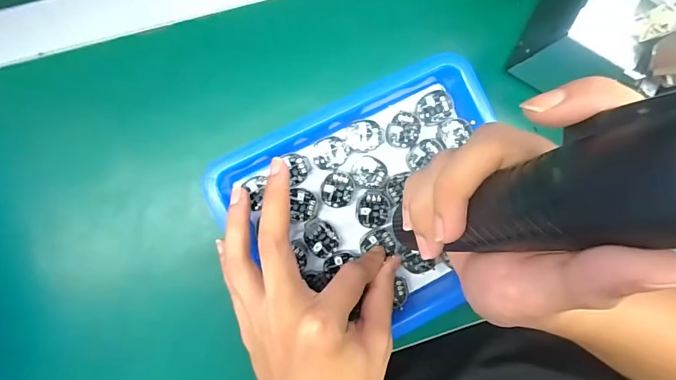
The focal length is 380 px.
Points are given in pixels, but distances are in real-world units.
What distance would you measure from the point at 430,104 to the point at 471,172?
14.9cm

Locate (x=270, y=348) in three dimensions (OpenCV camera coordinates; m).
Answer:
(-0.041, 0.096, 0.230)

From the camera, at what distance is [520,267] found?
0.496ft

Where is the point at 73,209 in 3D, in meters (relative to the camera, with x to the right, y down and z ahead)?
(-0.256, 0.019, 0.370)

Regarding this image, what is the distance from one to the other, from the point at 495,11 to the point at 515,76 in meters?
0.06

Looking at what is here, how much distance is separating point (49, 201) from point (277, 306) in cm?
25.3

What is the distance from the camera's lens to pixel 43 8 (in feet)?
1.35

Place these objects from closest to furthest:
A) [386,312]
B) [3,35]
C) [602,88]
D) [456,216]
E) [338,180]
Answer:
[602,88], [456,216], [386,312], [338,180], [3,35]

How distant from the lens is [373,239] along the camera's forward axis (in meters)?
0.29

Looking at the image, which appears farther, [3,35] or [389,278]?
[3,35]

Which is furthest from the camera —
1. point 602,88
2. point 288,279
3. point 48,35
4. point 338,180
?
point 48,35

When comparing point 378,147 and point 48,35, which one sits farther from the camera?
point 48,35

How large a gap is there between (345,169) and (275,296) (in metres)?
0.11

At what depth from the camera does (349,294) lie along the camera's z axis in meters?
0.23

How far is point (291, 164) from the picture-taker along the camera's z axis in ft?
0.93

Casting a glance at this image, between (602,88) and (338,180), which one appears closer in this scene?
(602,88)

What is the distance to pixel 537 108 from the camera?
0.12 m

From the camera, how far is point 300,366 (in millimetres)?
219

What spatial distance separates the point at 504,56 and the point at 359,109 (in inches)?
4.96

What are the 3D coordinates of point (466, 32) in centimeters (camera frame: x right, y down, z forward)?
(10.7, -13.2, 31.9)

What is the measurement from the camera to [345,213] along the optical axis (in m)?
0.30

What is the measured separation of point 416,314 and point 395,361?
45mm

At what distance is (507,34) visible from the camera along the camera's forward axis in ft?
1.02
